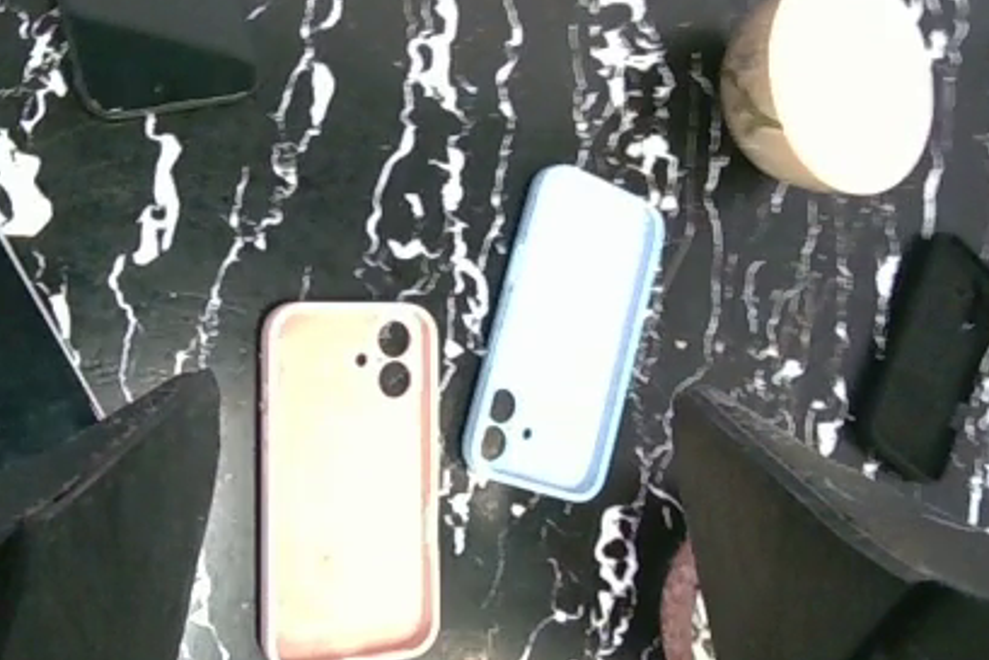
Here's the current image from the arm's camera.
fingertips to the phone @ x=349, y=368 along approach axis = 15.1cm
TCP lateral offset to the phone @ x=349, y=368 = left 4.8cm
